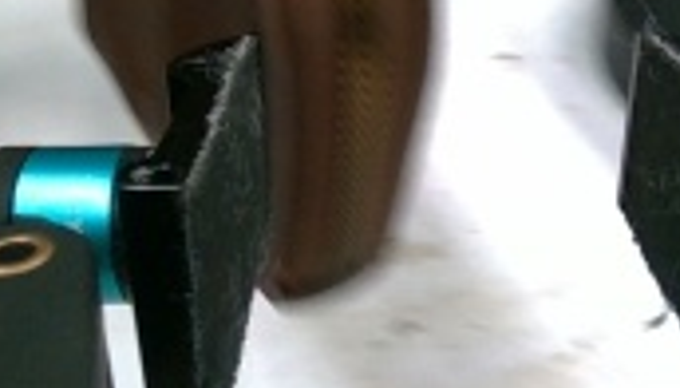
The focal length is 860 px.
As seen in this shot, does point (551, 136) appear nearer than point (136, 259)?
No

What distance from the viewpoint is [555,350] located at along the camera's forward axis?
244 mm

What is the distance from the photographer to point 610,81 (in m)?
0.33

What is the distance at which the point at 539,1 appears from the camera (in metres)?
0.38

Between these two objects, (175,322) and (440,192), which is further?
(440,192)

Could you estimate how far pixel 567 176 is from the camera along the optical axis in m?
0.30

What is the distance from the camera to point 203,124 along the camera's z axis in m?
0.09

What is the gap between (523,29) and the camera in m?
0.37

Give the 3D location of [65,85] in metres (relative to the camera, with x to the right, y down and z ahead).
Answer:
(-0.115, -0.046, 0.364)

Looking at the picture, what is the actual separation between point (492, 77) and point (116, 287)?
277 millimetres

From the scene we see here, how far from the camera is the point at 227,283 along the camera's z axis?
9.2cm

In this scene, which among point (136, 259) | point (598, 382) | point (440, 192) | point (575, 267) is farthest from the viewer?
point (440, 192)

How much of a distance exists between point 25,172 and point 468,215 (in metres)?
0.21

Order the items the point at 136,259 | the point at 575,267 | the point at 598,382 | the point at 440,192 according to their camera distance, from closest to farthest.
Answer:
the point at 136,259
the point at 598,382
the point at 575,267
the point at 440,192

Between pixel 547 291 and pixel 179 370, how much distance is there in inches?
7.56

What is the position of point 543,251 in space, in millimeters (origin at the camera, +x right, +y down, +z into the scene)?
(65, 18, 272)

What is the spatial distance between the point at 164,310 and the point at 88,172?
0.056ft

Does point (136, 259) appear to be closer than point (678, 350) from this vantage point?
Yes

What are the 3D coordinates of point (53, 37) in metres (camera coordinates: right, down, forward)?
(-0.129, -0.071, 0.392)

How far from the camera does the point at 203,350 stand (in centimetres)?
8.6

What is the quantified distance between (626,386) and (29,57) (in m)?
0.28

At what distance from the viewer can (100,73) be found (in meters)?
0.37
